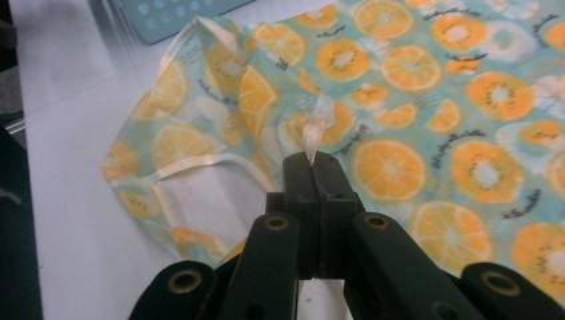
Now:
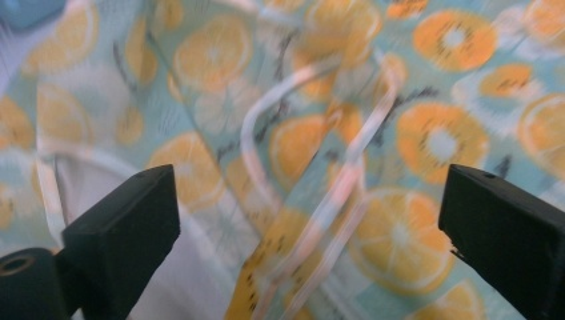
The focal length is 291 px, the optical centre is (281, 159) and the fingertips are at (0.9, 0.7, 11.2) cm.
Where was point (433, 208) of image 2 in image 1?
[478, 220]
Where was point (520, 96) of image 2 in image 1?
[550, 145]
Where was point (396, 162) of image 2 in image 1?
[449, 182]
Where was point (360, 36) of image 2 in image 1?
[424, 82]
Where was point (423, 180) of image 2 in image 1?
[470, 198]
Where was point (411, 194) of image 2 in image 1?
[460, 207]
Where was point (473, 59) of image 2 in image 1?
[514, 112]
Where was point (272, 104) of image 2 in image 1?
[352, 126]
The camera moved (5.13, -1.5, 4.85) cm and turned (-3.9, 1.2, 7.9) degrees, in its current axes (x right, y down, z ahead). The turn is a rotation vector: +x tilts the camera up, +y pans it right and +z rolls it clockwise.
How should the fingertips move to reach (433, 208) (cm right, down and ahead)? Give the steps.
Same point in image 1: (478, 220)
Lens distortion: small
Corrected for the turn = (478, 220) rotated by (3.9, -1.2, -7.9) degrees = (473, 172)
Shift in x = 473 − 433 = 40 px
Pixels from centre = 473 − 281 = 192 px
Depth = (focal length × move right − pixels from centre × move ahead) / shift = (291 × 5.13 − 192 × 4.85) / 40 = (1492.83 − 931.2) / 40 = 561.63 / 40 = 14.0 cm
Right of the camera = (x − centre x) × depth / focal length = (433 − 281) × 14.0 / 291 = 7.3 cm
Down from the camera = (y − centre y) × depth / focal length = (208 − 159) × 14.0 / 291 = 2.4 cm
Offset = (right, down, depth) − fingertips = (7.3, 2.4, 14.0) − (0.9, 0.7, 11.2) = (6.4, 1.7, 2.8) cm
Between the fingers? no
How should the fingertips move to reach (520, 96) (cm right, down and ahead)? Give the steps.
Same point in image 1: (550, 145)
Lens distortion: small
Corrected for the turn = (550, 145) rotated by (3.9, -1.2, -7.9) degrees = (536, 89)
Shift in x = 536 − 520 = 16 px
Pixels from centre = 536 − 281 = 255 px
Depth = (focal length × move right − pixels from centre × move ahead) / shift = (291 × 5.13 − 255 × 4.85) / 16 = (1492.83 − 1236.75) / 16 = 256.08 / 16 = 16.0 cm
Right of the camera ≈ 13.3 cm
Down from the camera ≈ -3.5 cm
Offset = (right, down, depth) − fingertips = (13.3, -3.5, 16.0) − (0.9, 0.7, 11.2) = (12.4, -4.2, 4.8) cm
Between the fingers? no
